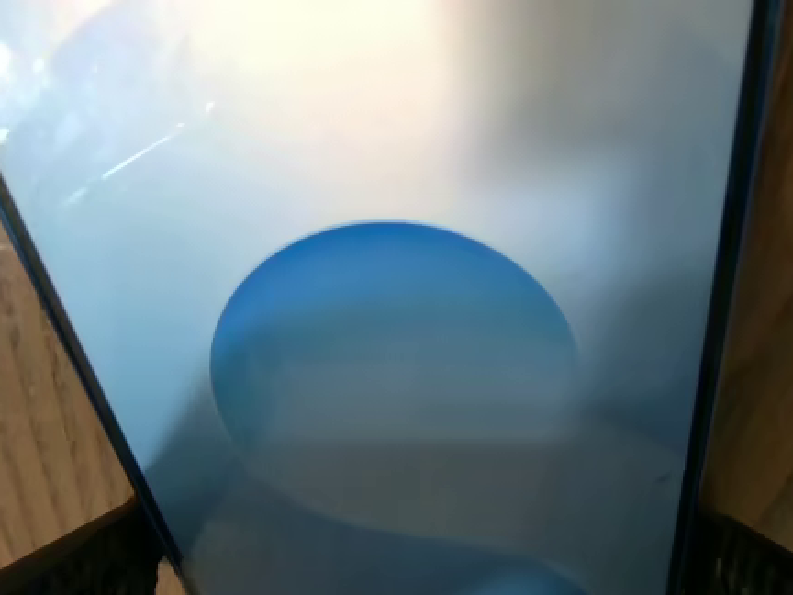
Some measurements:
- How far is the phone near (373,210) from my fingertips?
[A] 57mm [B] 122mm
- [A] 57mm
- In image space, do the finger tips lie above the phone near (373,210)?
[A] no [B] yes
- [A] no
